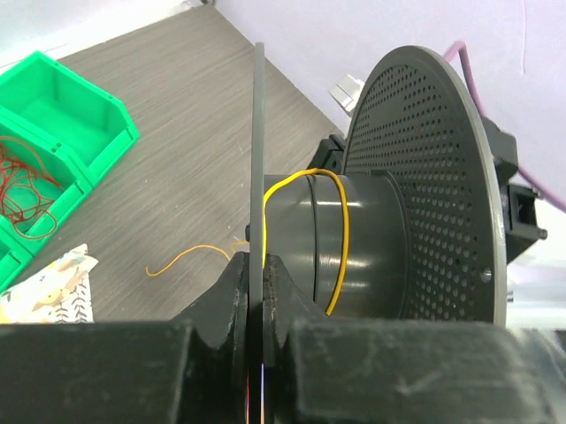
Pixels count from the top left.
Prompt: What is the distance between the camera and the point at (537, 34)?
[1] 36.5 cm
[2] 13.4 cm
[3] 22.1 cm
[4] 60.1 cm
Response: [4]

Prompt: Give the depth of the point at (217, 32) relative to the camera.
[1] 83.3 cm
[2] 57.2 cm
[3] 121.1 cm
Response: [1]

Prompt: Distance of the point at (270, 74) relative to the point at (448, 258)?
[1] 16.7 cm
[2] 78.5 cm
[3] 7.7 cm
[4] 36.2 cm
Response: [2]

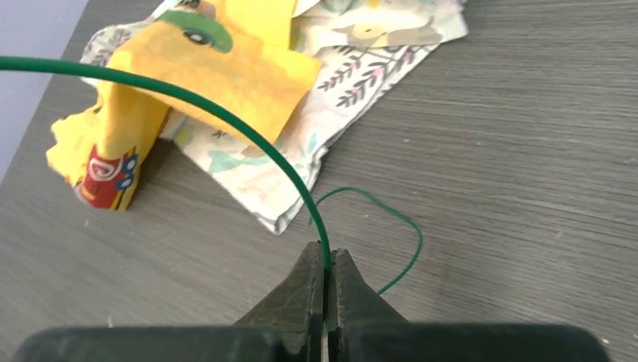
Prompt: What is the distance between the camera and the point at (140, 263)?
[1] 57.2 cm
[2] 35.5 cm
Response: [2]

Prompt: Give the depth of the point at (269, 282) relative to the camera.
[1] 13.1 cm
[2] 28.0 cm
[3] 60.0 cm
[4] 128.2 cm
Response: [2]

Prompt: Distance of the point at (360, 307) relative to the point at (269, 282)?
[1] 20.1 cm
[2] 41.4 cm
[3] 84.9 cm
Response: [1]

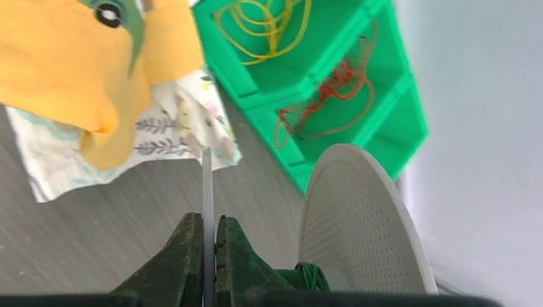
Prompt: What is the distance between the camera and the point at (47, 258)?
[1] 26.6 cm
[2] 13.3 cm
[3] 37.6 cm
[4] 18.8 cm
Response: [3]

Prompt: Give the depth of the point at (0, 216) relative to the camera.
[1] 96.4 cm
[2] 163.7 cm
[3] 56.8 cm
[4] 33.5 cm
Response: [4]

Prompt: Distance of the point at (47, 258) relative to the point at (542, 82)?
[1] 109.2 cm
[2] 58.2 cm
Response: [2]

